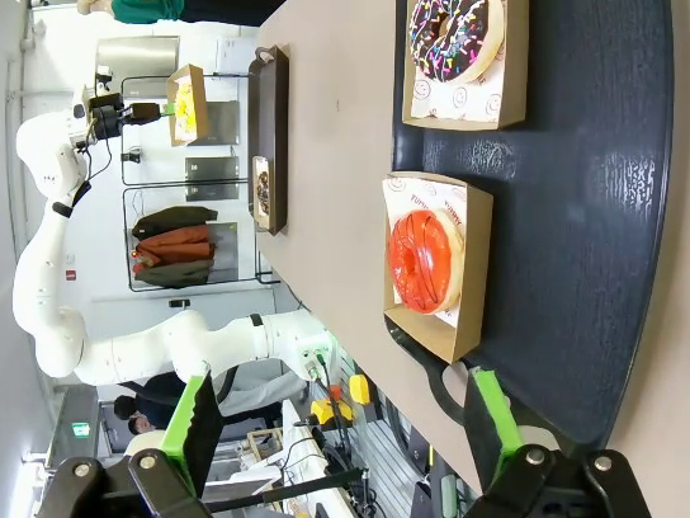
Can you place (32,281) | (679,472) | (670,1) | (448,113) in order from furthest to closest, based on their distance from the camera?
(32,281), (448,113), (679,472), (670,1)

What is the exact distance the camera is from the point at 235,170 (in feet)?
13.531

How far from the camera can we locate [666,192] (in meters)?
0.200

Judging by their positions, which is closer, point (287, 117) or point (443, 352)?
point (443, 352)

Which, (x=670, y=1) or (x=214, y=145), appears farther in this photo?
(x=214, y=145)

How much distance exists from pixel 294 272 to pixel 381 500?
1.806 feet

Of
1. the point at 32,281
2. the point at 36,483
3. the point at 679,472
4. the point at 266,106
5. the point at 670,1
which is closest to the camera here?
the point at 670,1

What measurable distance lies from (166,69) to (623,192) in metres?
4.096

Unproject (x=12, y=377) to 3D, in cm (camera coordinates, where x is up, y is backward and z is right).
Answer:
(-93.5, -284.1, -258.5)

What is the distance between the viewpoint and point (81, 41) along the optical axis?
125.76 inches

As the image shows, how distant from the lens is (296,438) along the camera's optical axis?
4.109 feet

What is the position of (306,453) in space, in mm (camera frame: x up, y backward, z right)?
(-541, -1201, -105)

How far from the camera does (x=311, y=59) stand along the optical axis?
0.718m

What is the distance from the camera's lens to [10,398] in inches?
108.14

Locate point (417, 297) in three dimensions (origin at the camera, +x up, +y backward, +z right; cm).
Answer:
(-3.4, -39.6, 6.3)

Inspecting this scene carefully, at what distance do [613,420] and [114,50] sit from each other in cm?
422.3

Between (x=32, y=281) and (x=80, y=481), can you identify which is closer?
(x=80, y=481)

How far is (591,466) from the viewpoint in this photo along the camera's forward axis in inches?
3.38

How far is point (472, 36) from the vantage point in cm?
29.1

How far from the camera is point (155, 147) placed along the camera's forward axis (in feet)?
12.332

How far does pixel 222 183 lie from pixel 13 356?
7.904ft

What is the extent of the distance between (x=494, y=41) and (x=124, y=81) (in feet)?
13.135

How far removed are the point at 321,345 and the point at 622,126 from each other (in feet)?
3.123
